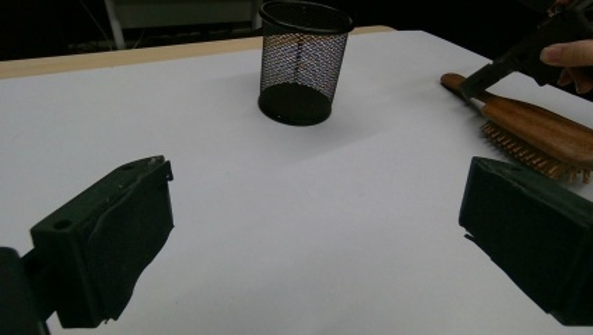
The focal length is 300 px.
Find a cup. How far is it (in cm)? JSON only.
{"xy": [309, 52], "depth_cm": 26.6}
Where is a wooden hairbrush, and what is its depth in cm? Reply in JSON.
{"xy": [546, 141], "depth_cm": 29.1}
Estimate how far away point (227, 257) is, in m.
0.196
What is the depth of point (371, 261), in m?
0.207
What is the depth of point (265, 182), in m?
0.251
